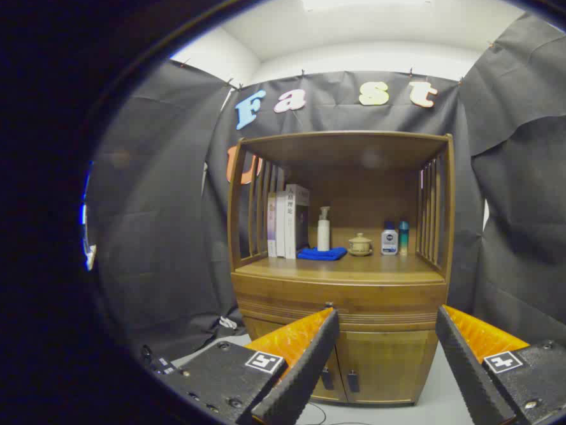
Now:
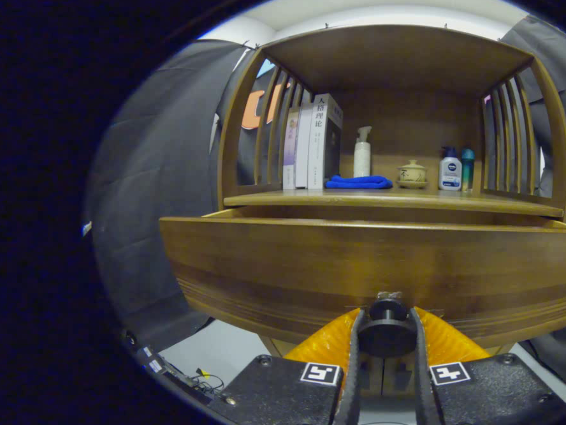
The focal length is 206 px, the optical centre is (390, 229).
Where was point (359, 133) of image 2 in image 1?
[321, 210]
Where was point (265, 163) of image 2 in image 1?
[256, 240]
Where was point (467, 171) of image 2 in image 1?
[404, 238]
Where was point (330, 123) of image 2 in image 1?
[299, 207]
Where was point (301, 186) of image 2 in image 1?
[280, 255]
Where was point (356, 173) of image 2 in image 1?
[319, 244]
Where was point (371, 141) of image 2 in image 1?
[330, 219]
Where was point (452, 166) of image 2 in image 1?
[389, 237]
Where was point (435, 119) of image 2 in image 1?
[379, 195]
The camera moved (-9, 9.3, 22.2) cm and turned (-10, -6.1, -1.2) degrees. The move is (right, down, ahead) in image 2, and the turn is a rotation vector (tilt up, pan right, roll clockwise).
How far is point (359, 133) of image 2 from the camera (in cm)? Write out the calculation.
In image 1: (321, 210)
Lens distortion: too large to triangulate
Estimated depth ≈ 51.4 cm
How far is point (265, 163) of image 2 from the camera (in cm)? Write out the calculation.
In image 1: (256, 240)
Lens distortion: too large to triangulate
Estimated depth ≈ 35.4 cm
